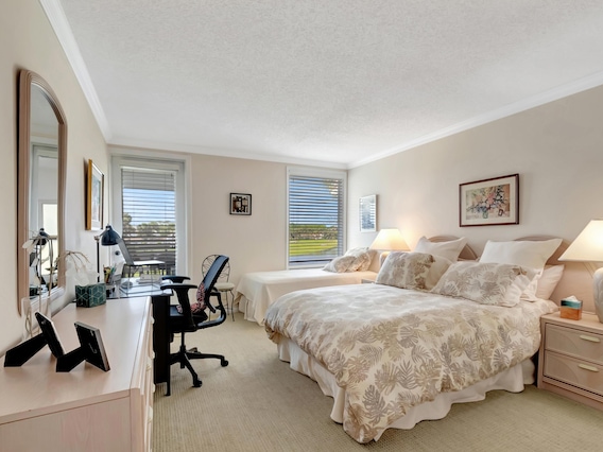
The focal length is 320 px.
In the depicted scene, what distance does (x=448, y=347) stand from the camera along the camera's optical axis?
212 centimetres

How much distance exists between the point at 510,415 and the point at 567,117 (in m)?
2.56

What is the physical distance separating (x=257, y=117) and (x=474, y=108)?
2321 millimetres

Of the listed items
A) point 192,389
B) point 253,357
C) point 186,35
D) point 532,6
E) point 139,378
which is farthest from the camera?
point 253,357

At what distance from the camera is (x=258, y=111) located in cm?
342

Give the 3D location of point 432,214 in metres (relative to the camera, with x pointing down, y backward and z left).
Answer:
(-0.15, -4.17, -1.74)

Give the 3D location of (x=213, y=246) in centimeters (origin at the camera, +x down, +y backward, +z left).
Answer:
(32, -501, 135)

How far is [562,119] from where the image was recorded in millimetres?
2845

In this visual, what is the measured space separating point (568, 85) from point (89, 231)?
4456 millimetres

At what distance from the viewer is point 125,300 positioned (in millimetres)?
2226

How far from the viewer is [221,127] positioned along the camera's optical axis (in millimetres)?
3962

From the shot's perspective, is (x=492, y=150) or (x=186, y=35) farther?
(x=492, y=150)

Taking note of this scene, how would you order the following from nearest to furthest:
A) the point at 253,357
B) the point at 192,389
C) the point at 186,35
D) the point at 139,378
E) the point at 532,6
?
the point at 139,378 → the point at 532,6 → the point at 186,35 → the point at 192,389 → the point at 253,357

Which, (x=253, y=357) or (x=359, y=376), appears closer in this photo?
(x=359, y=376)

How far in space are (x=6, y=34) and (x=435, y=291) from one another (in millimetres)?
3322

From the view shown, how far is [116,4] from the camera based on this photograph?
186 cm

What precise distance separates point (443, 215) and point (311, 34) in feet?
9.27

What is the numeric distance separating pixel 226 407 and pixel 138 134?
3594mm

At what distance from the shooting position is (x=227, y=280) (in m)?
5.03

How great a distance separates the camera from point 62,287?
6.49ft

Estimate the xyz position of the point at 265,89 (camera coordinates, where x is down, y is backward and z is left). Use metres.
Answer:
(-1.23, -2.90, 0.32)

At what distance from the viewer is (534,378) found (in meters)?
2.59

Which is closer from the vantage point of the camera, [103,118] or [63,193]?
[63,193]
